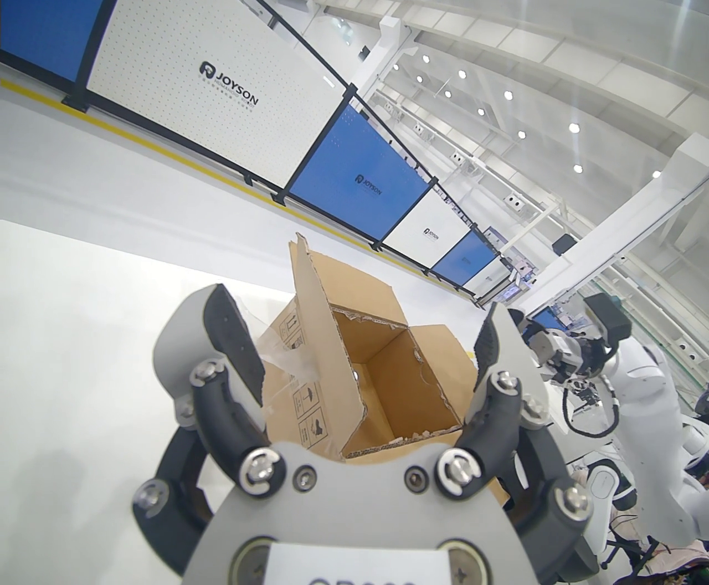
Operator: How far is the spot at (322, 152) from me, looking through this camera, in feet?
Robot: About 7.9 feet
Operator: Could you work out the distance between the spot at (405, 380) and the spot at (447, 203), in feet?
Robot: About 11.1 feet
Operator: Straight-line distance, the spot at (138, 192) to the spot at (337, 207), in feet?
Robot: About 6.0 feet
Operator: closer to camera: the spot at (337, 207) or the spot at (138, 192)?
Robot: The spot at (138, 192)
Operator: the camera and the spot at (405, 380) less than 1.1 feet apart? (Y/N)
Robot: N
